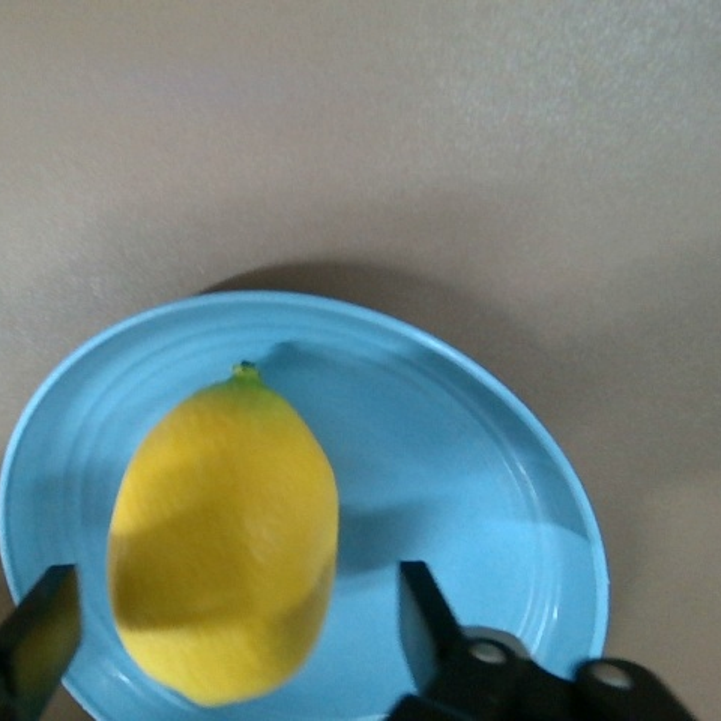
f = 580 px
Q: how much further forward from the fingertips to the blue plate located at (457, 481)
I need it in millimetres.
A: Approx. 12 mm.
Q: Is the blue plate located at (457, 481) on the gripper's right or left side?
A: Right.
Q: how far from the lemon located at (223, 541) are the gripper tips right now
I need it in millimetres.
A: Approx. 27 mm.
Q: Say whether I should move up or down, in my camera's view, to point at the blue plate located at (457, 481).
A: Up.
